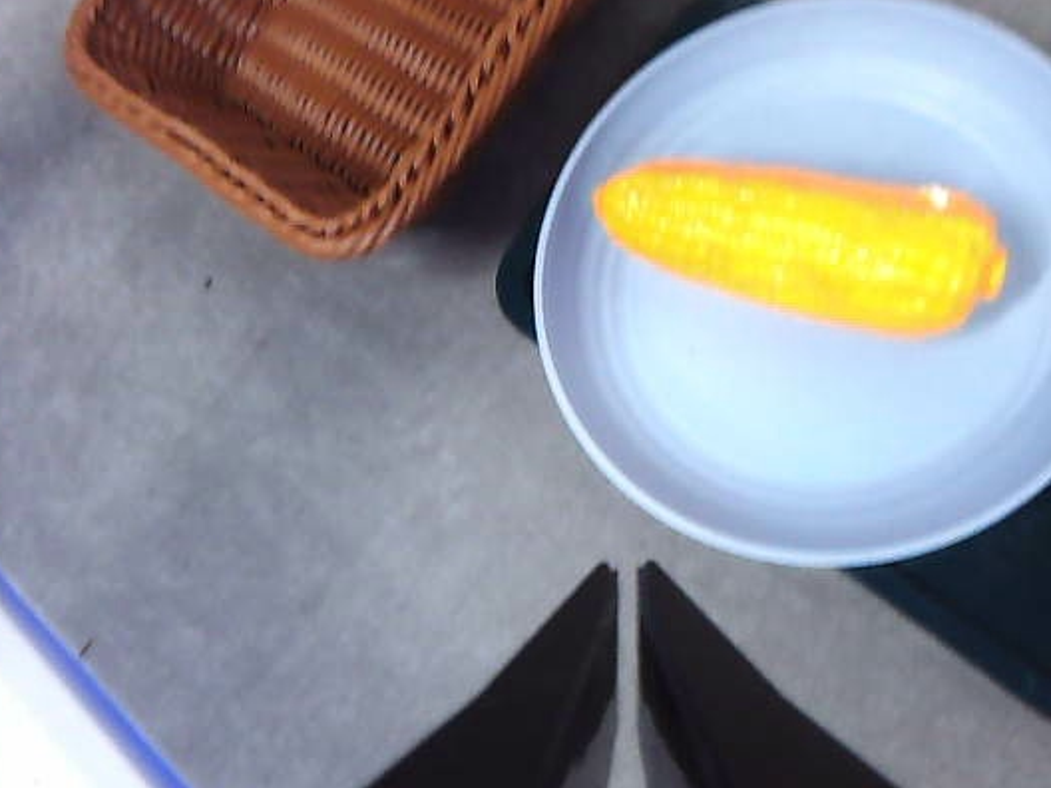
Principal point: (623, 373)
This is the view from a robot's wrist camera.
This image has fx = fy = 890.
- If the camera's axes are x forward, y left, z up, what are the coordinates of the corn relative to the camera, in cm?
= (27.5, -8.1, 3.5)
